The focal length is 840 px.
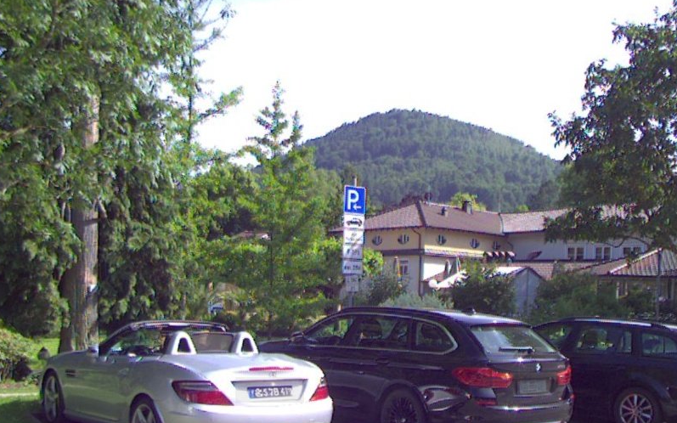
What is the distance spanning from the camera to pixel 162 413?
23.0 feet

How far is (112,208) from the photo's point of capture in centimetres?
2042

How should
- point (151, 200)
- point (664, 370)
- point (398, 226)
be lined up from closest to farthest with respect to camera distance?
point (664, 370) → point (151, 200) → point (398, 226)

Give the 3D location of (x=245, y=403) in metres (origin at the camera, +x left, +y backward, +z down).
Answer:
(0.83, -7.23, 1.63)

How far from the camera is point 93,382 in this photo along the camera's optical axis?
827 cm

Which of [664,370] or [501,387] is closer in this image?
[501,387]

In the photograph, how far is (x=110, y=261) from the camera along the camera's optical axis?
67.8 feet

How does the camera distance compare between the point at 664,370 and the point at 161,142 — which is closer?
the point at 161,142

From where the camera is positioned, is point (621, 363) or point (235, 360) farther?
point (621, 363)

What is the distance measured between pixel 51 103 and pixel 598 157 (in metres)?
10.6

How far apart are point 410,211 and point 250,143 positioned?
5113cm

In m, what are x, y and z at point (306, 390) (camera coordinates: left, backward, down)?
(0.30, -7.62, 1.59)

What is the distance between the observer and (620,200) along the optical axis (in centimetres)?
1348

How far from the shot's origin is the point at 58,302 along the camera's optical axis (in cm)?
1875

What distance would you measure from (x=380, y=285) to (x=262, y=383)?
2219 cm

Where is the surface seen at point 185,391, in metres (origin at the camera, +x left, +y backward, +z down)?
(1.33, -7.11, 1.50)

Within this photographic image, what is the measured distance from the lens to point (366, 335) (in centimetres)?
978

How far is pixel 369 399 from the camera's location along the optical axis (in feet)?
29.5

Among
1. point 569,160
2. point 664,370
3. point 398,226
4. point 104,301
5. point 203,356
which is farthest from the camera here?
point 398,226

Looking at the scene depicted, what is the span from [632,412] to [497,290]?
26.6 m

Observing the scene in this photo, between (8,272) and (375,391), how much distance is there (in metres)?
12.9

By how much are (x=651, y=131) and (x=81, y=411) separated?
834 cm

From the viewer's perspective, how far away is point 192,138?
2920cm
